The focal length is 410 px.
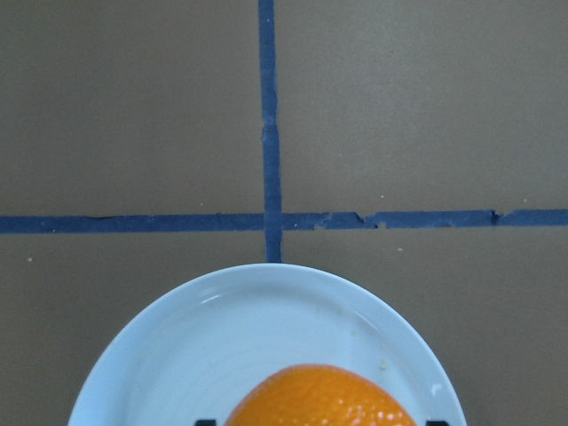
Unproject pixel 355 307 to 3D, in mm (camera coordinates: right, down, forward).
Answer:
(36, 49, 211)

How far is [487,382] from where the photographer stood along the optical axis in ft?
0.707

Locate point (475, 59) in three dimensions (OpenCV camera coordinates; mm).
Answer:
(118, -95, 255)

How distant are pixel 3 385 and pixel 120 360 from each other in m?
0.065

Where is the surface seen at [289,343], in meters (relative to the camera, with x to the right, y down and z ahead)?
(0.002, 0.069, 0.213)

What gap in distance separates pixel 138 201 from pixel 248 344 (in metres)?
0.100

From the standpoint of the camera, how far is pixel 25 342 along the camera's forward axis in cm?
21.3

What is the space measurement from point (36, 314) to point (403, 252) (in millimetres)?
200

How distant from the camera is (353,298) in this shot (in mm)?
209

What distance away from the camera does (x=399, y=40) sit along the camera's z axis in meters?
0.256

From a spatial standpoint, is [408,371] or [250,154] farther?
[250,154]

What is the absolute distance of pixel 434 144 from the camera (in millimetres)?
242

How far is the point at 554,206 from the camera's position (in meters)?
0.236

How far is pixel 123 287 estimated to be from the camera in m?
0.221

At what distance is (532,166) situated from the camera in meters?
0.240

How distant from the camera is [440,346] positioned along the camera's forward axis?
0.218 meters

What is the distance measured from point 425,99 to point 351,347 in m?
0.151

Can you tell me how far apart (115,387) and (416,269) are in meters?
0.167

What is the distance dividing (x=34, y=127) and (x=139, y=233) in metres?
0.091

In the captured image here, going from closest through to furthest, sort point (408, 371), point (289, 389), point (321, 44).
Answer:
point (289, 389) → point (408, 371) → point (321, 44)

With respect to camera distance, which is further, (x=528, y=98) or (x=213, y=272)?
(x=528, y=98)

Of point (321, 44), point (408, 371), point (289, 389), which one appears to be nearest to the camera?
point (289, 389)

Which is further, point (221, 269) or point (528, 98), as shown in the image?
point (528, 98)
